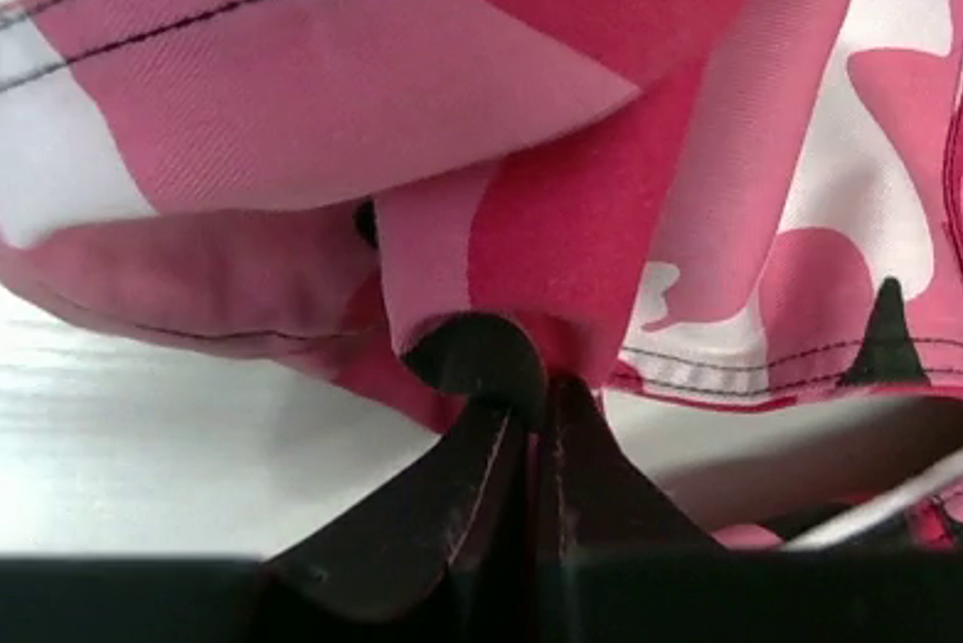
So if I just push forward from here, do I pass within 2.7 cm of the fabric at (821, 35)?
A: No
B: Yes
A
What's the approach distance from the fingertips to the fabric at (821, 35)?
A: 5.3 cm
B: 8.3 cm
C: 3.3 cm
A
